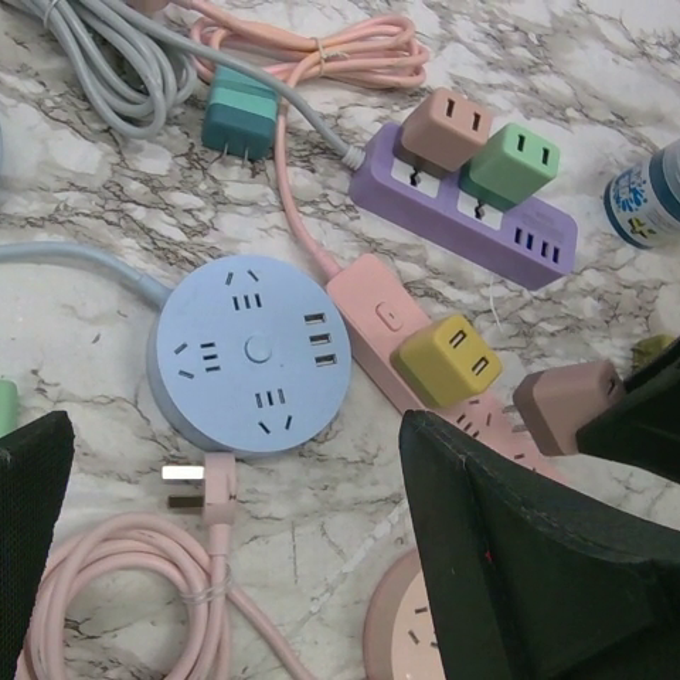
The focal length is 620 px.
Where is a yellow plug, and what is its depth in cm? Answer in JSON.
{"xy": [446, 361], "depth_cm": 31.0}
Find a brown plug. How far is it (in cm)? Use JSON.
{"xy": [567, 408], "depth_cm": 29.8}
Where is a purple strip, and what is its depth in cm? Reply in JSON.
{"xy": [469, 213], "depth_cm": 39.5}
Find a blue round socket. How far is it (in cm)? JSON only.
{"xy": [252, 353], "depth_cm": 32.2}
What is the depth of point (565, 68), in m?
0.51
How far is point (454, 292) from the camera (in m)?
0.41
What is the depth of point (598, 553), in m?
0.07
